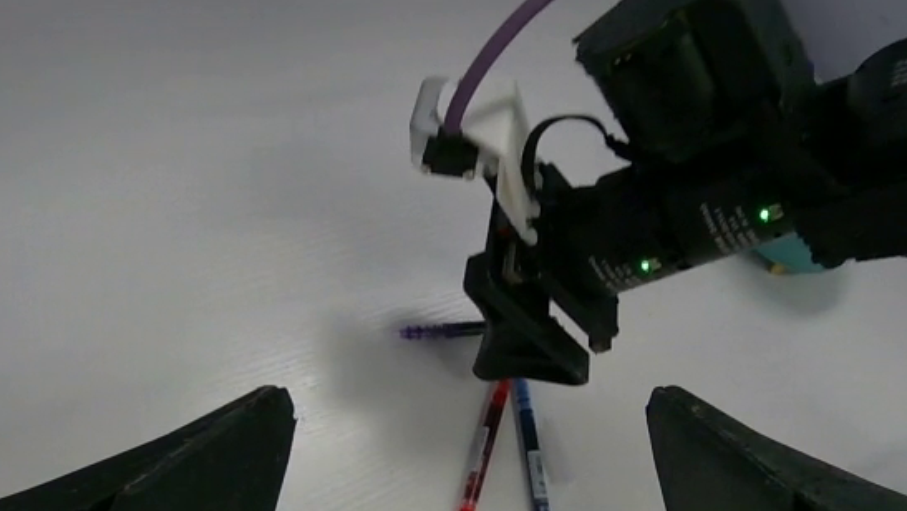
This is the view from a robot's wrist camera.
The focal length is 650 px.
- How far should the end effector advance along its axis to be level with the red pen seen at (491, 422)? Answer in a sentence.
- The forward offset of the red pen seen at (491, 422) from the gripper's fingertips along the gripper's pointing direction is 13.1 cm.
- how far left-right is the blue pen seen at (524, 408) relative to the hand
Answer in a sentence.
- With respect to the gripper tips, the lateral displacement of the blue pen seen at (524, 408) is 2.6 cm to the right.
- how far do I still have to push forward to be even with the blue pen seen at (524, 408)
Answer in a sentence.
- Along the gripper's pointing direction, the blue pen seen at (524, 408) lies ahead of the fingertips by 14.3 cm.
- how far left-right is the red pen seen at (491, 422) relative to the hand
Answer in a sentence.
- I need to move sideways to line up with the red pen seen at (491, 422), and the move is 0.5 cm to the right.
